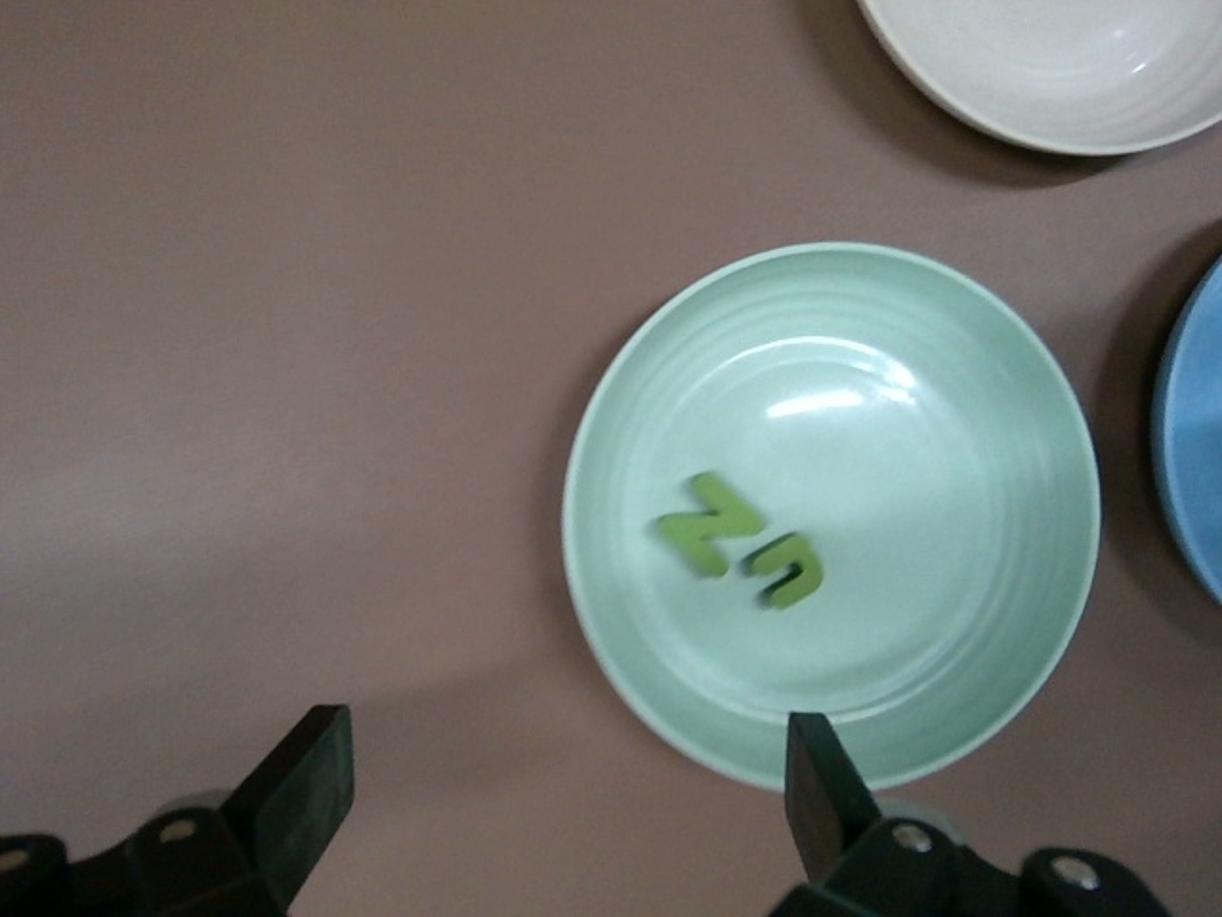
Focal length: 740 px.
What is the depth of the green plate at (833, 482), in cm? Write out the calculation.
Actual size ≈ 19.7 cm
Edges: (563, 520), (1098, 510)
Size in pixels = √((1098 − 563)² + (520 − 510)²) = 535 px
Distance = focal length × actual size ÷ size in pixels = 740 × 19.7 ÷ 535 = 27.2 cm
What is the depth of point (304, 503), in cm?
27.4
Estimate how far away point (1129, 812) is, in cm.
30.4
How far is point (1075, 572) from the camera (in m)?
0.273
